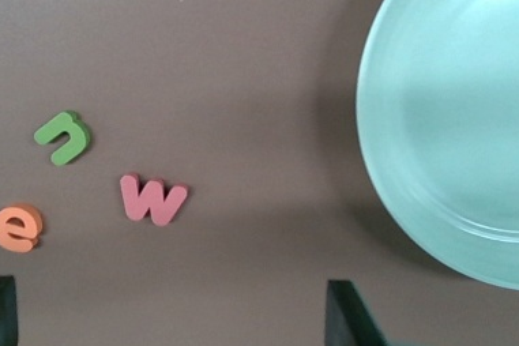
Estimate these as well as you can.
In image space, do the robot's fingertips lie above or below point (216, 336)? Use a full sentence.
In the image, the robot's fingertips are above point (216, 336).
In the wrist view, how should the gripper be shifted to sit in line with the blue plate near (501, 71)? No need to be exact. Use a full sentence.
The end effector points straight at the blue plate near (501, 71) after shifting 6 in right and 2 in up.
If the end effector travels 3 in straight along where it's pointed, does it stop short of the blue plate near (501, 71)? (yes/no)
yes
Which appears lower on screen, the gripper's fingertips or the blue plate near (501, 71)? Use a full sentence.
In the shot, the gripper's fingertips appear lower than the blue plate near (501, 71).
